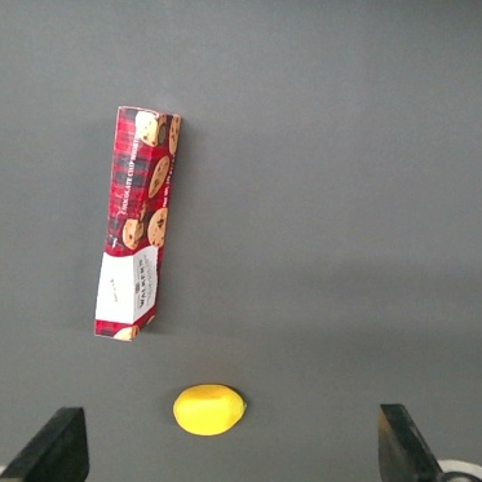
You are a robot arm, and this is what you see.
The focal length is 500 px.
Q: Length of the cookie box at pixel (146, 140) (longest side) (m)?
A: 0.226 m.
